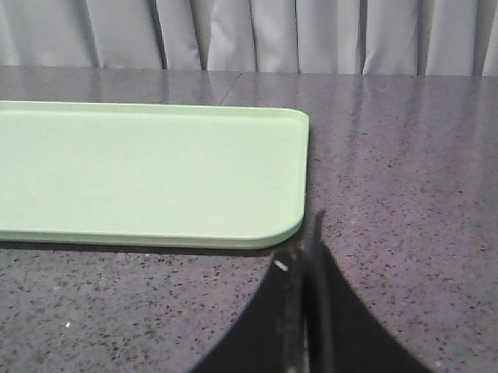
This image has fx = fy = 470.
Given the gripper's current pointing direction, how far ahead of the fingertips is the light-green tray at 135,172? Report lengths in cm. 25.8 cm
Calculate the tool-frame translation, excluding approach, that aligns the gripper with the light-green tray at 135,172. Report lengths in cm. left by 13.4 cm, down by 7.8 cm
